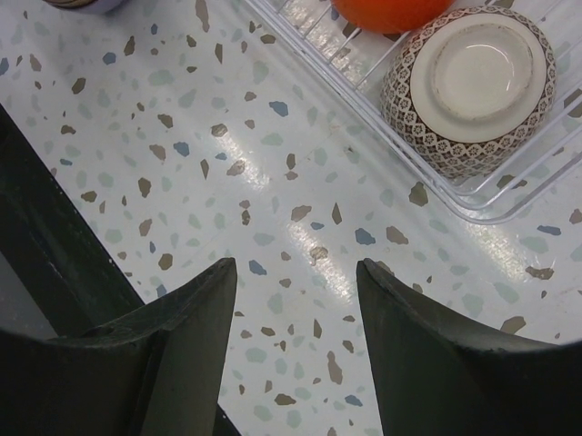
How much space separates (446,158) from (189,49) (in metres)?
0.252

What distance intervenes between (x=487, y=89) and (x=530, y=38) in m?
0.039

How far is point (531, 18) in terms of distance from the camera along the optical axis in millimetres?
263

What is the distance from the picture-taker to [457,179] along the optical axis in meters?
0.285

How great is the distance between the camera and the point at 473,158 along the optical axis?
0.754 feet

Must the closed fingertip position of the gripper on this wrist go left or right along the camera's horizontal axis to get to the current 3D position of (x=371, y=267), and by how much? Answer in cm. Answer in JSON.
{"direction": "right", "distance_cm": 2.9}

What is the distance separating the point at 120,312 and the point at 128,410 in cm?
35.4

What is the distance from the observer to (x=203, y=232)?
1.131ft

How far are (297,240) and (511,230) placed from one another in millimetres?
174

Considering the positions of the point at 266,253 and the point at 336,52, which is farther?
the point at 266,253

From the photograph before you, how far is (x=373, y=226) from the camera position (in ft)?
1.000

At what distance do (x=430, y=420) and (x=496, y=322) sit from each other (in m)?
0.258

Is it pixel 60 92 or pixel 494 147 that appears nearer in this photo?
pixel 494 147

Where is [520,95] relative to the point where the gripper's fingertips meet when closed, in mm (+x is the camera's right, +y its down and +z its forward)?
(125, -89, 47)

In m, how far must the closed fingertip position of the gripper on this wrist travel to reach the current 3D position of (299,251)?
0.173

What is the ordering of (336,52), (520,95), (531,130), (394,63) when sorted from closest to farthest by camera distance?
(520,95) < (531,130) < (394,63) < (336,52)

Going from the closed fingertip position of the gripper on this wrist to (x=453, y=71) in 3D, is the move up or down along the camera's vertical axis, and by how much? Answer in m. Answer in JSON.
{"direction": "up", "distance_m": 0.106}

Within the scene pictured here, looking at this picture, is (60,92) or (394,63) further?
(60,92)

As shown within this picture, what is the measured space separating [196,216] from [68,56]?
0.218 m

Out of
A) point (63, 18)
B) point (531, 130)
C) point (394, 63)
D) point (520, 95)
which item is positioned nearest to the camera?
point (520, 95)

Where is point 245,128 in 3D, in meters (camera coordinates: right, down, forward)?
(-0.047, -0.086, 0.325)

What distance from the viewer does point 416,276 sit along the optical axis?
29.9 cm

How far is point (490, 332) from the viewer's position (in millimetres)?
74

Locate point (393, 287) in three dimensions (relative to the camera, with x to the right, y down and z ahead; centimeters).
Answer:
(2.9, 1.9, 10.8)

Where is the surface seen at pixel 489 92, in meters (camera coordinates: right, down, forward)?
(0.108, -0.075, 0.201)

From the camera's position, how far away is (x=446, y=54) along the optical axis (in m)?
0.205

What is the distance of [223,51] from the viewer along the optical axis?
0.324 meters
